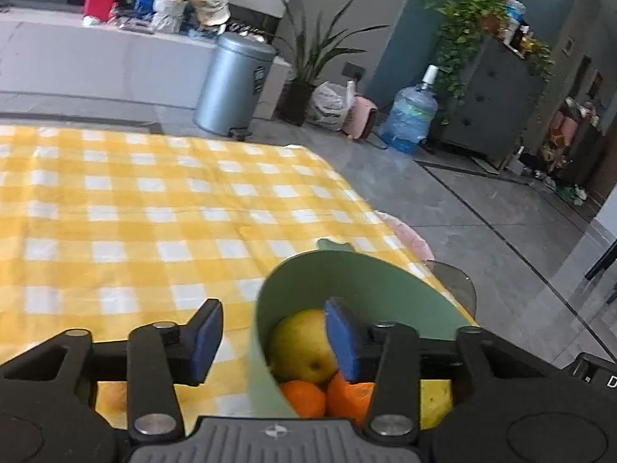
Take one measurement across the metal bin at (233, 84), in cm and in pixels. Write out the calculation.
Actual span ≈ 23.8 cm
Opposite edges: (205, 76), (261, 94)
Span in the image = √((261 − 205)² + (94 − 76)²) = 59 px
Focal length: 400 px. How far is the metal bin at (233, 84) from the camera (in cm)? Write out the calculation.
Distance = focal length × actual span ÷ span in the image = 400 × 23.8 ÷ 59 = 161.4 cm
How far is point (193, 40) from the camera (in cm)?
160.2
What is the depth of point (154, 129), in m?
1.478
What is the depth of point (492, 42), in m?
2.254
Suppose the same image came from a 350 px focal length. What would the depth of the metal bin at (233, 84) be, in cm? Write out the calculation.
Distance = focal length × actual span ÷ span in the image = 350 × 23.8 ÷ 59 = 141.2 cm
